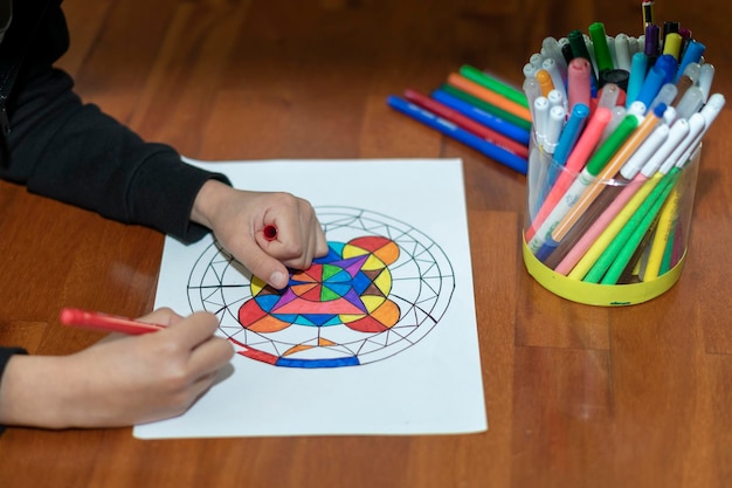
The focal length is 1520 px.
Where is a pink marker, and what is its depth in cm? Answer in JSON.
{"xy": [572, 166], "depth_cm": 95.2}
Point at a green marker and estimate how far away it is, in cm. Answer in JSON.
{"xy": [641, 229], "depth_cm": 96.5}
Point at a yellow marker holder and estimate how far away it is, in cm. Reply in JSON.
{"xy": [594, 288], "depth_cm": 99.1}
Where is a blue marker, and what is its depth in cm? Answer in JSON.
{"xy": [458, 133], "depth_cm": 116.7}
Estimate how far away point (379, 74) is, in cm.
125.6
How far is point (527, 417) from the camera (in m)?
0.928
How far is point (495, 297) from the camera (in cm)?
101.5
